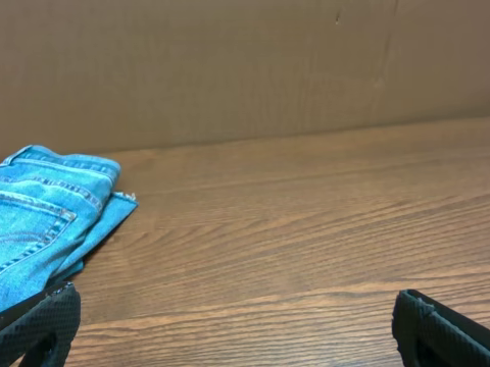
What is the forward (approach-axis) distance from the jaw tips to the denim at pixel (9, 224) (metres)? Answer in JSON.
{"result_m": 0.210}
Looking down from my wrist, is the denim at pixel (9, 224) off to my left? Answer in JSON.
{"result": true}
